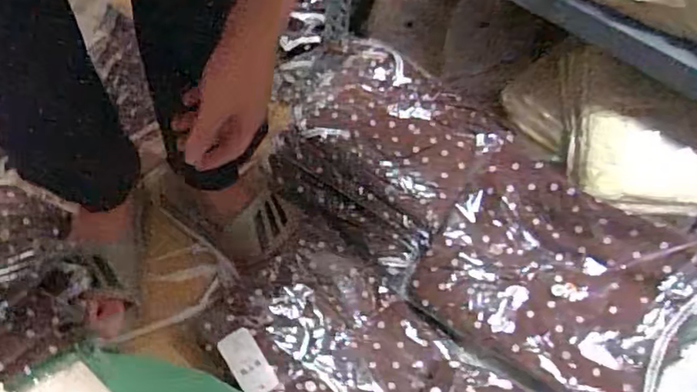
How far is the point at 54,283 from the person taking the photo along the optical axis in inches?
27.70

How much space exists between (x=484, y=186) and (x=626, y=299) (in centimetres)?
21.3

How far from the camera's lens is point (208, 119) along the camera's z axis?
0.540 m

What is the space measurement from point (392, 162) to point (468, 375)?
0.301 m

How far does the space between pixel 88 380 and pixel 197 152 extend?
0.241m

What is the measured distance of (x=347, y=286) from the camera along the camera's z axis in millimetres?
799

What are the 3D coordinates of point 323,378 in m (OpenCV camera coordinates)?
(-0.031, 0.224, 0.735)

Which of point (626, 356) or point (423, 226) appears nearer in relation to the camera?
point (626, 356)

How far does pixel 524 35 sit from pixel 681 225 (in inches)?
14.32

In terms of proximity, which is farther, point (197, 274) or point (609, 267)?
point (197, 274)

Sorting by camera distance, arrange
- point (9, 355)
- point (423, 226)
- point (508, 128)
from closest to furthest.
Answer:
point (9, 355) → point (423, 226) → point (508, 128)

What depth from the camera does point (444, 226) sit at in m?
0.796

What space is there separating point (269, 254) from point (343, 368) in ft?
0.573

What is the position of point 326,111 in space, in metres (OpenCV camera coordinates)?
(-0.035, -0.120, 0.893)

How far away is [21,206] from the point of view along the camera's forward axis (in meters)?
0.786

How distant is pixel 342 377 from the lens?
740 millimetres

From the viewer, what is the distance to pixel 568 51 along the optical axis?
0.887 metres

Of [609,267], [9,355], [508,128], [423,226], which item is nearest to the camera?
[9,355]

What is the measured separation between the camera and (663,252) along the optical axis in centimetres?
73.1

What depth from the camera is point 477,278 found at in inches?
29.72

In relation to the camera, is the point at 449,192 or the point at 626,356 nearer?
the point at 626,356

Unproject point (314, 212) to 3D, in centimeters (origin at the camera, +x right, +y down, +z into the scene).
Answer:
(-4.9, 2.5, 84.2)

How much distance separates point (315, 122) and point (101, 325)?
1.315 feet
